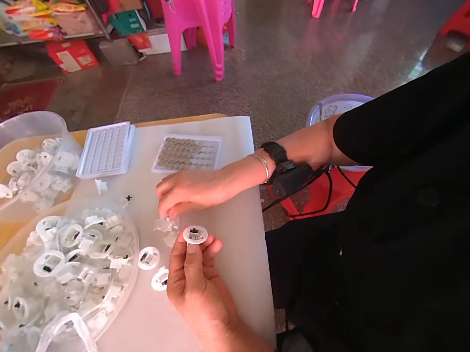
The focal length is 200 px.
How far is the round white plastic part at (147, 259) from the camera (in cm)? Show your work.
Edges: (149, 246), (149, 270)
Real size ≈ 3.7 cm
Size in pixels = 270 - 246 = 24 px
Depth = focal length × real size / size in pixels = 200 × 3.7 / 24 = 30.8 cm
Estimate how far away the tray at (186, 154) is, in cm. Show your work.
Edges: (157, 155), (219, 155)
Real size ≈ 12.8 cm
Size in pixels = 219 - 157 = 62 px
Depth = focal length × real size / size in pixels = 200 × 12.8 / 62 = 41.3 cm
